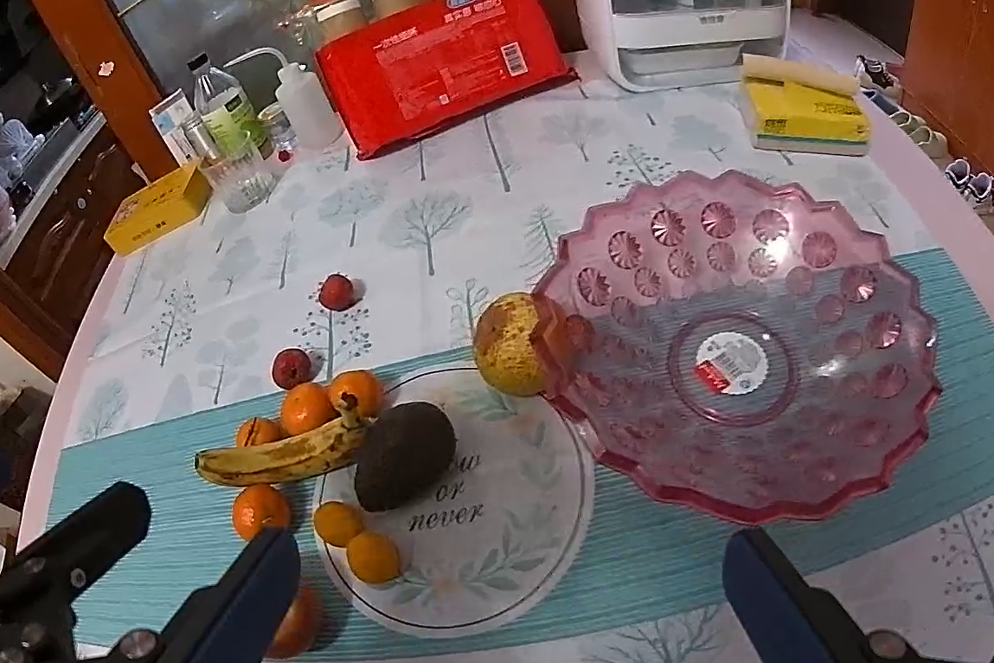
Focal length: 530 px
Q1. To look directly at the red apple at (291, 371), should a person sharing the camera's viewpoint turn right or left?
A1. left

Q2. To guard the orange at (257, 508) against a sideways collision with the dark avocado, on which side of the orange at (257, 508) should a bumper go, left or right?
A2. right

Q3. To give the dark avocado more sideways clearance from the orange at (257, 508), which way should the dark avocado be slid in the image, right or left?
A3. right

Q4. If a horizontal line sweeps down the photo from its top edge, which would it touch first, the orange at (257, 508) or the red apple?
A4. the red apple

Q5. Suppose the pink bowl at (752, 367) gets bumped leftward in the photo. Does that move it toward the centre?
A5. yes

